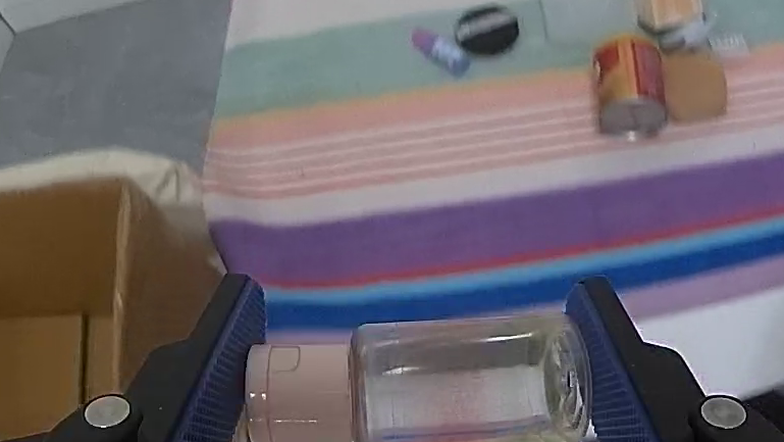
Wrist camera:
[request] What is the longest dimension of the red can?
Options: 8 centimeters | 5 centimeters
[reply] 8 centimeters
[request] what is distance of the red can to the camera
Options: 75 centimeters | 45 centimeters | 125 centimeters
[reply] 45 centimeters
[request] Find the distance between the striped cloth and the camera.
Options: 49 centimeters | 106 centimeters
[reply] 49 centimeters
